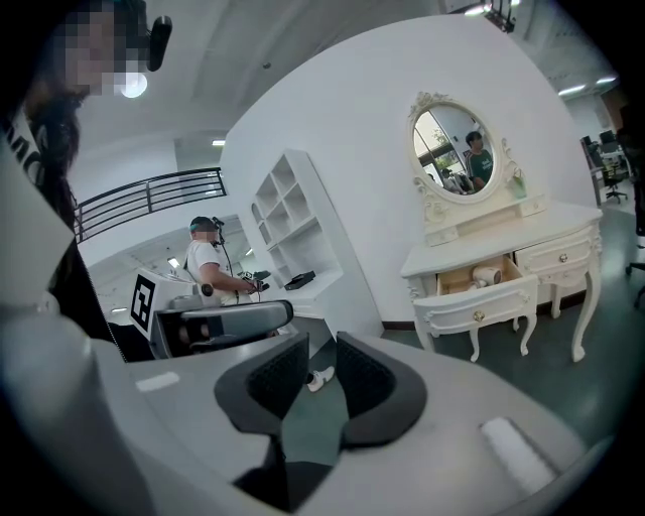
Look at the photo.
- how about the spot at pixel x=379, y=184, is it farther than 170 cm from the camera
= no
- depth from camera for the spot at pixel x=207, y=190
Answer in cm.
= 246.4
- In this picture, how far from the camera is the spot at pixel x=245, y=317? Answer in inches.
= 5.0
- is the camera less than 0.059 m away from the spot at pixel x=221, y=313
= no
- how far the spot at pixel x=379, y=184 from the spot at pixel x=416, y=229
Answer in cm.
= 39.0
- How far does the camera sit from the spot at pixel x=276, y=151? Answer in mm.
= 1420
